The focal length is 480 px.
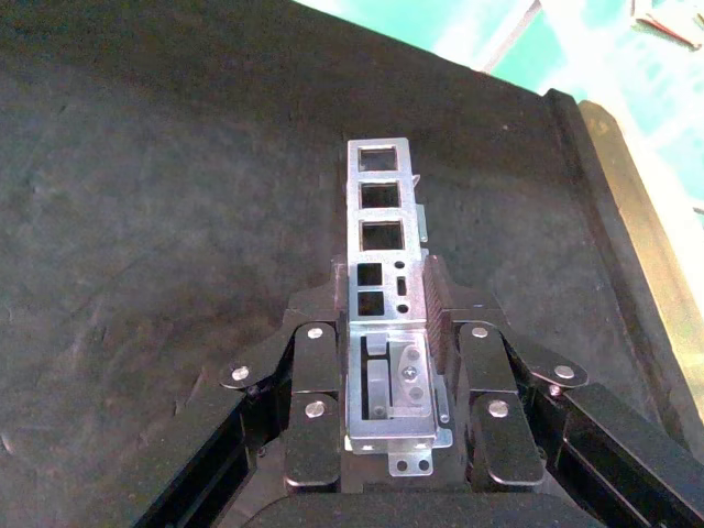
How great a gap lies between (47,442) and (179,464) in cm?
7.2

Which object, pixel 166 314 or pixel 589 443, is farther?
pixel 166 314

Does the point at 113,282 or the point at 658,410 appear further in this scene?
the point at 658,410

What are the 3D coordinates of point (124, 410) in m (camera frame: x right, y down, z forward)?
(-0.066, 0.043, 0.139)

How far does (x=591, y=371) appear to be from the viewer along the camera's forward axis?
23.7 cm

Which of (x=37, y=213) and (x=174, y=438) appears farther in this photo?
(x=37, y=213)

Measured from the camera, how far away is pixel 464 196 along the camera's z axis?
0.256m

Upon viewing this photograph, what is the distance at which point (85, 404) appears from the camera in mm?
135

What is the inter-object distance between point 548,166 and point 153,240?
0.244 m

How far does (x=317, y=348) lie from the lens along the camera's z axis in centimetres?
11.0

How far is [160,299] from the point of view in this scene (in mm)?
159

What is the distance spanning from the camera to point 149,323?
0.153m

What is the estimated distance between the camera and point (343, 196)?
0.218 metres

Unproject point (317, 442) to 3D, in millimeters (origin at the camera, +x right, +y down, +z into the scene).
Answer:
(-6, 32, 84)

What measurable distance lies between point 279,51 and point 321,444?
0.215m

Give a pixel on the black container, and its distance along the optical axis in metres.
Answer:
(112,276), 0.155 metres

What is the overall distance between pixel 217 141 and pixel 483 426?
160 millimetres

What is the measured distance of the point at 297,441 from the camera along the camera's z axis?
8.4 cm
